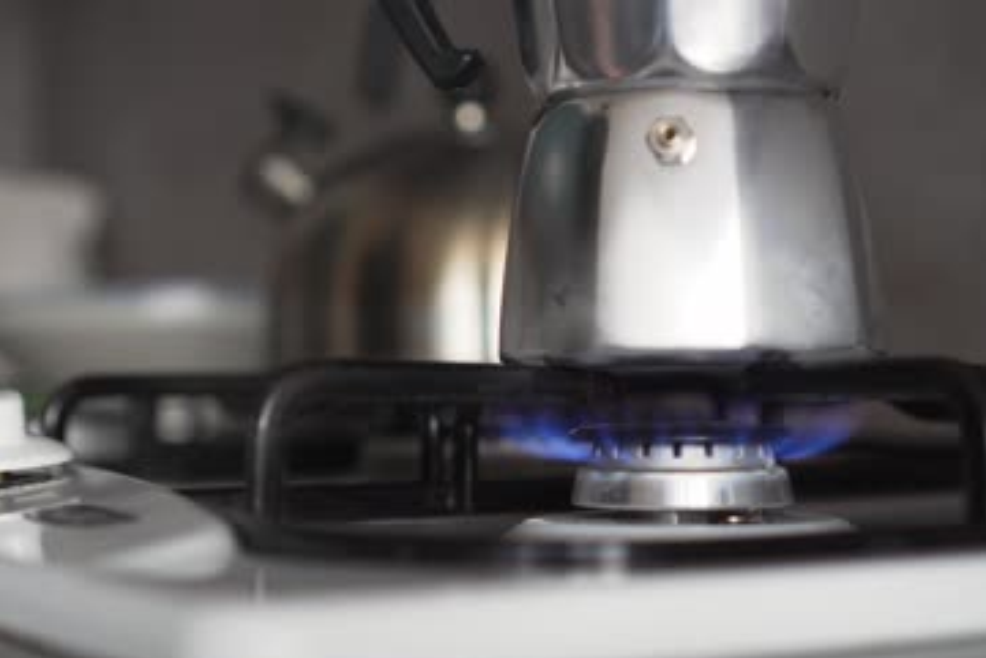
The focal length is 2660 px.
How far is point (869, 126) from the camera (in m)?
1.06
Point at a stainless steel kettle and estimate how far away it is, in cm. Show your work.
Position in the image: (391, 241)
Edge pixels: (293, 361), (487, 113)
Span in pixels = √((487 - 293)² + (361 - 113)²) = 315 px
Actual span ≈ 13.3 cm
Depth = focal length · actual span / span in pixels = 2660 · 13.3 / 315 = 112.3 cm
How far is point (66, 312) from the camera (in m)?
1.36
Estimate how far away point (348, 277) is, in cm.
112.0
